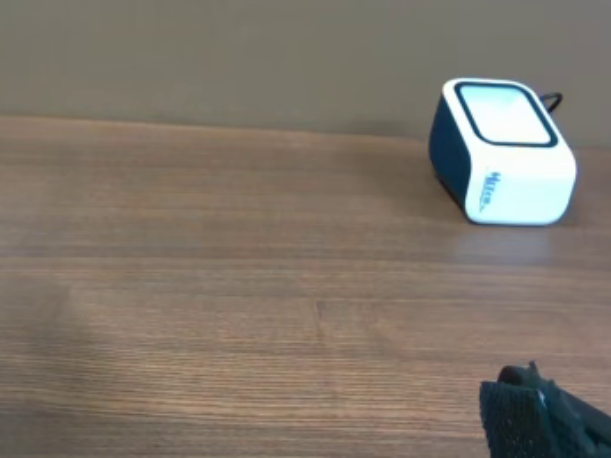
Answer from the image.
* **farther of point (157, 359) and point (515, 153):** Point (515, 153)
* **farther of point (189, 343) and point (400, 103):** Point (400, 103)
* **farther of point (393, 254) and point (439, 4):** Point (439, 4)
